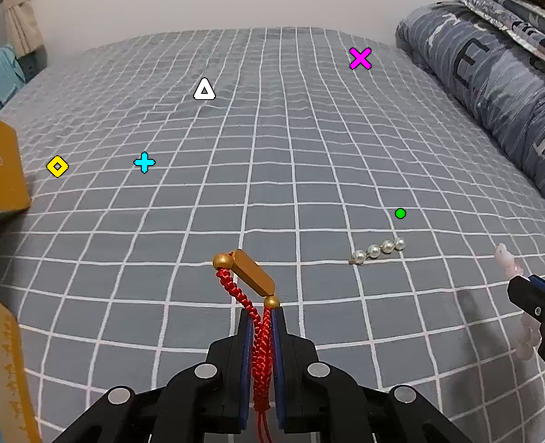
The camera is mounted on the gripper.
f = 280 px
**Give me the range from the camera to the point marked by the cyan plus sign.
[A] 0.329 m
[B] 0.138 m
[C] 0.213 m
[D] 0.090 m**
A

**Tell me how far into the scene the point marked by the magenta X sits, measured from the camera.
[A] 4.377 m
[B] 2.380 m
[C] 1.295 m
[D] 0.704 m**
D

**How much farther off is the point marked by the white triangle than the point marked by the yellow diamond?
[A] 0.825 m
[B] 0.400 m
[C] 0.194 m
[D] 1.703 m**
C

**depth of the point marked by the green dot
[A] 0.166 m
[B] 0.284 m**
B

